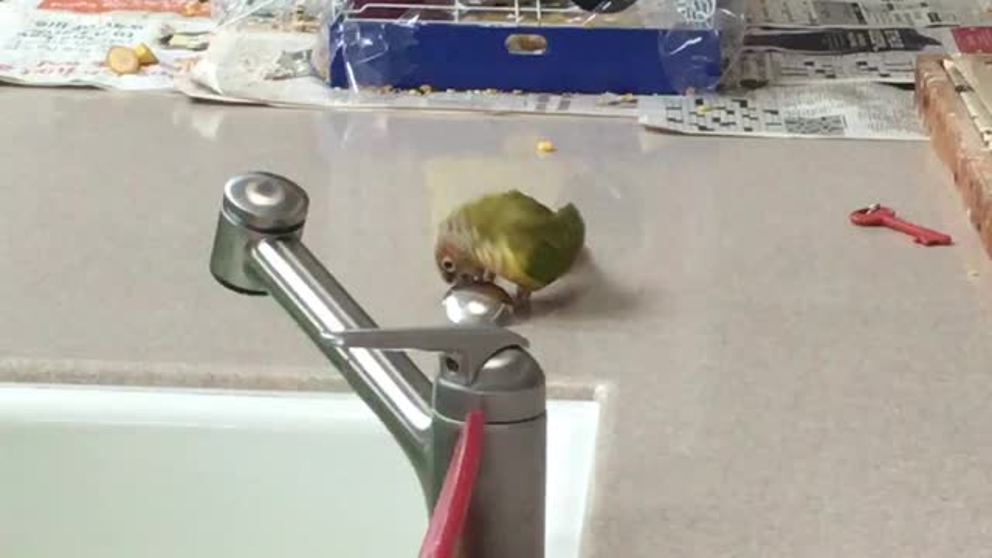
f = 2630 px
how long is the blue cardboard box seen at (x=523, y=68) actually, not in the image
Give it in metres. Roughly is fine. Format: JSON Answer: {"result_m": 0.3}
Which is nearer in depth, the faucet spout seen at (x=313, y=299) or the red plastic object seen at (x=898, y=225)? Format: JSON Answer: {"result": "faucet spout"}
